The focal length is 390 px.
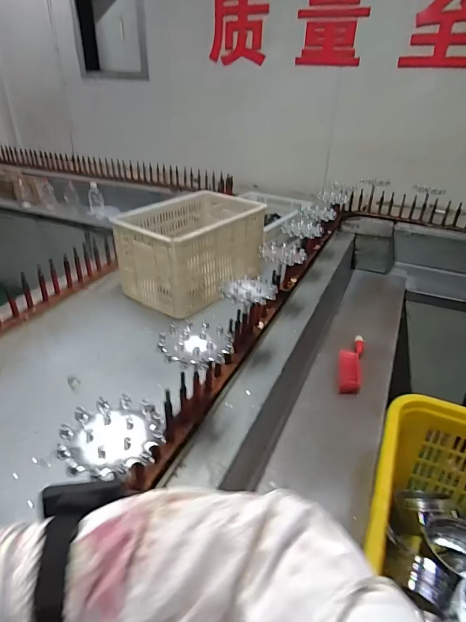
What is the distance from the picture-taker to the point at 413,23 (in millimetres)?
1978

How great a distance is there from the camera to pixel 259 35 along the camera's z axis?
2305 mm

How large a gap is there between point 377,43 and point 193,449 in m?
2.271

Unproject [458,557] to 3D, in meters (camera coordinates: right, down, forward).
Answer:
(0.511, 0.557, 0.881)

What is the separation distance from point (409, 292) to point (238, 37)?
1.848 meters

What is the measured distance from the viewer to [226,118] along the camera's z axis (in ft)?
8.464

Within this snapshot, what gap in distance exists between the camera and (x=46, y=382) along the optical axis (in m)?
0.932

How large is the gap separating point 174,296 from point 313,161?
1657mm

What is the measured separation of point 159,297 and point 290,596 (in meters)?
1.044

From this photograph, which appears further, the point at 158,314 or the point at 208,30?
the point at 208,30

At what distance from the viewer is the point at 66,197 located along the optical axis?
2.582 metres

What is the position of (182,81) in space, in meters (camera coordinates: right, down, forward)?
(-0.331, -1.506, 2.560)

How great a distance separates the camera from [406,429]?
3.371ft

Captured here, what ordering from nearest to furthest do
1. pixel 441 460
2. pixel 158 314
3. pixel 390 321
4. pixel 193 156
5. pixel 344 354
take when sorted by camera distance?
1. pixel 441 460
2. pixel 158 314
3. pixel 344 354
4. pixel 390 321
5. pixel 193 156

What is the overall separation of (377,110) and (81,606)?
7.551 feet

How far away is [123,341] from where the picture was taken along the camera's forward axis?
1075 millimetres

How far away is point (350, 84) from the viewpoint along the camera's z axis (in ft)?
6.947

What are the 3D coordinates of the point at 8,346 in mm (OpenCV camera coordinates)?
(-602, 96, 1044)

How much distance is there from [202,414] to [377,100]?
6.342ft

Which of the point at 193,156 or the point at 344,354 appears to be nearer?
the point at 344,354

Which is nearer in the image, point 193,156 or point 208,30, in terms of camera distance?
point 208,30

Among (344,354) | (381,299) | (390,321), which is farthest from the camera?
(381,299)

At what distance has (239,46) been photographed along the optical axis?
7.775ft
